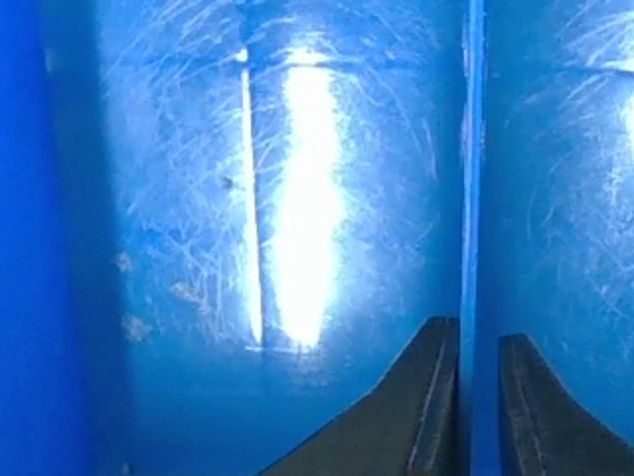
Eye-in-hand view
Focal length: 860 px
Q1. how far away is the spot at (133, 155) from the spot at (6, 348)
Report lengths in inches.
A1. 1.6 in

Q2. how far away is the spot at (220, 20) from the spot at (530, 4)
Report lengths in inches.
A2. 2.2 in

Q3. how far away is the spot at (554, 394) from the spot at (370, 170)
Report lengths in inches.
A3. 2.6 in

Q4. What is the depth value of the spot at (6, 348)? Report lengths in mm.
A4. 162 mm

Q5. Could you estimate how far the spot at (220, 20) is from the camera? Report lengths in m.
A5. 0.160 m

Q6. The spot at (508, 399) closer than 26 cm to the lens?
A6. Yep

